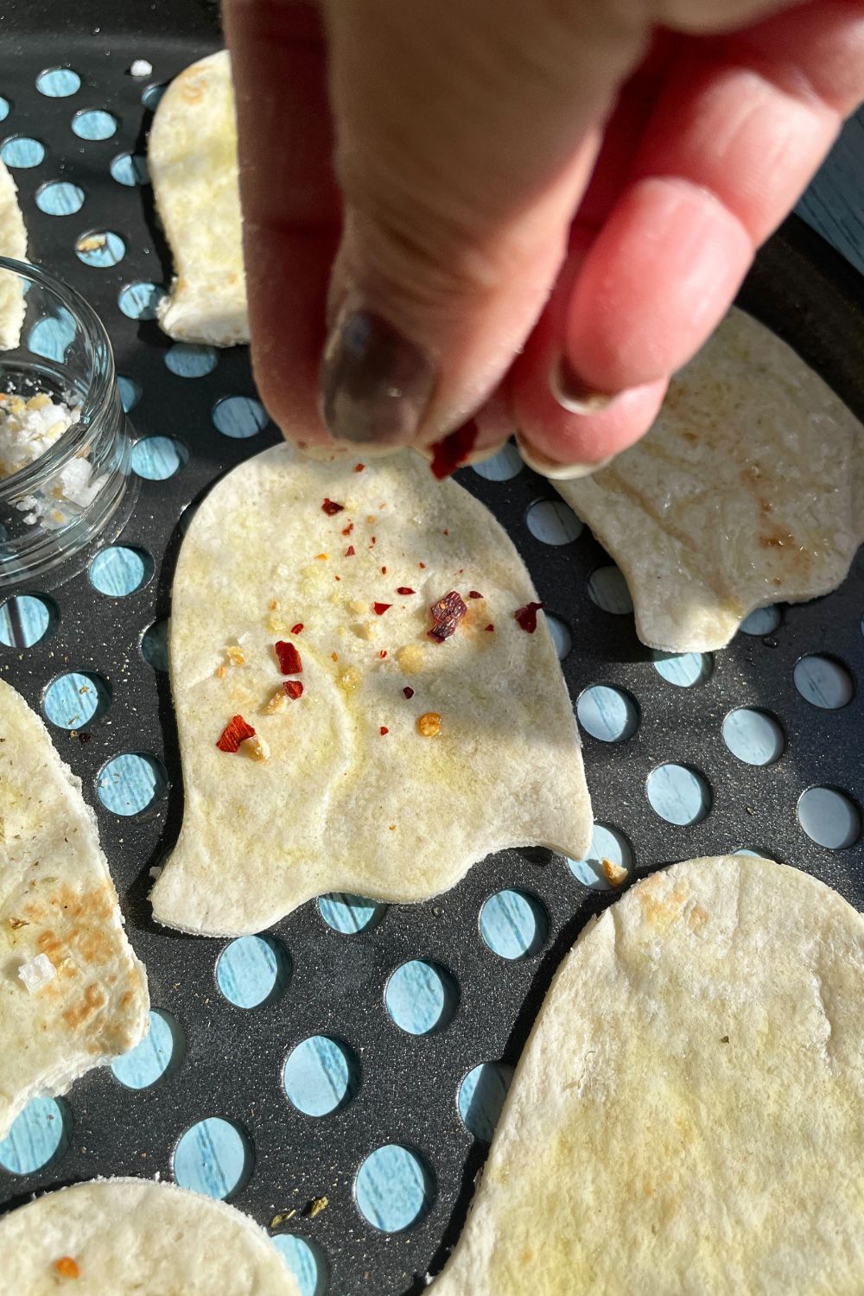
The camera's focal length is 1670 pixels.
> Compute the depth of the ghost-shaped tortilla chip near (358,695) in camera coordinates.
Around 265 mm.
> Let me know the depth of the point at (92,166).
Around 325 mm.
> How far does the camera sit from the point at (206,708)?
Around 261 mm.
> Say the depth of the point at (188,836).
Around 252 mm.
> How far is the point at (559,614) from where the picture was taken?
Around 284 mm.
